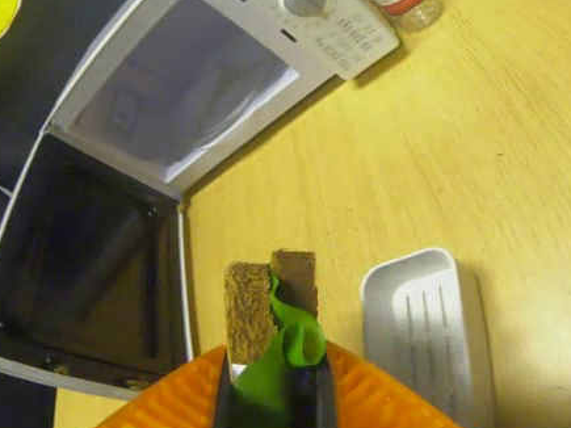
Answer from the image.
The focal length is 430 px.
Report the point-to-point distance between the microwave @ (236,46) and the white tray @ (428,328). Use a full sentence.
The white tray @ (428,328) lies at a distance from the microwave @ (236,46) of about 37.2 cm.

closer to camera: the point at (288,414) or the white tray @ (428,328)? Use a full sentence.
The nearer to the camera, of the point at (288,414) and the white tray @ (428,328), is the point at (288,414).

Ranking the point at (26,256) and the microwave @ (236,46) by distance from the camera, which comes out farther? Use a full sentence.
Out of the point at (26,256) and the microwave @ (236,46), the one further from the camera is the microwave @ (236,46).

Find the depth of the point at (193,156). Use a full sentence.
By my estimate, the point at (193,156) is 56.3 cm from the camera.

